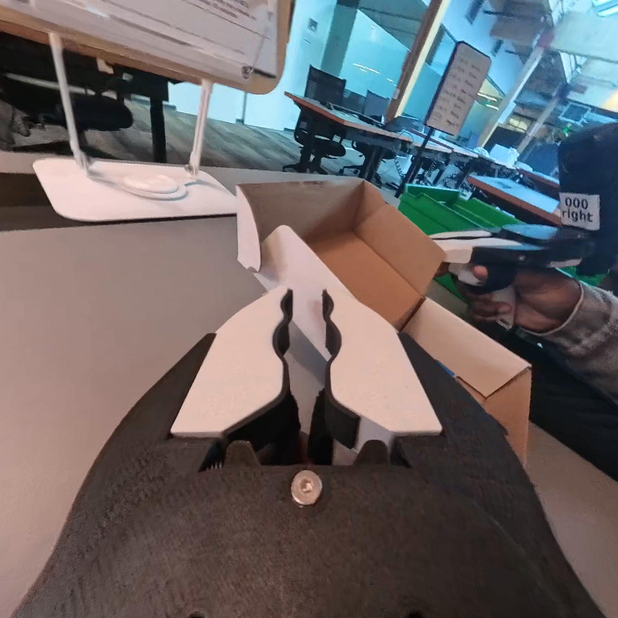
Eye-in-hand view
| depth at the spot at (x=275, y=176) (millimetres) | 580 |
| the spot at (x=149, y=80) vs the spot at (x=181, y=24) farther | spot at (x=149, y=80) |
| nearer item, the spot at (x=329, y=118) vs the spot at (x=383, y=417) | spot at (x=383, y=417) |
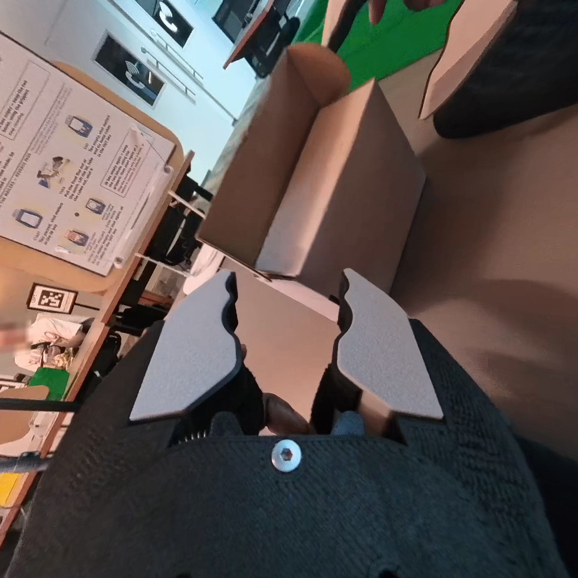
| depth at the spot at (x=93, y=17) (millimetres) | 3261 |
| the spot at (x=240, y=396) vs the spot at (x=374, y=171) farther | spot at (x=374, y=171) |
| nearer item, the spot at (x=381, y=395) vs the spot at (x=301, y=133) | spot at (x=381, y=395) |
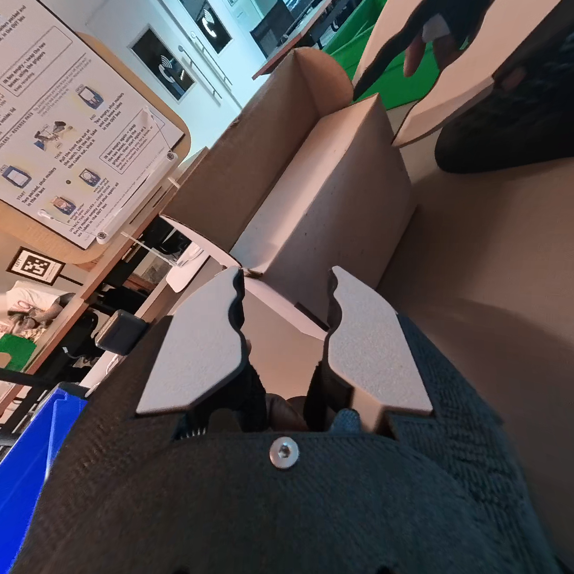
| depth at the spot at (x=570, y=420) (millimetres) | 106 |
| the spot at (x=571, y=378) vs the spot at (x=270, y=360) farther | spot at (x=270, y=360) |
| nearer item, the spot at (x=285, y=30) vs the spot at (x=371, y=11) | spot at (x=371, y=11) |
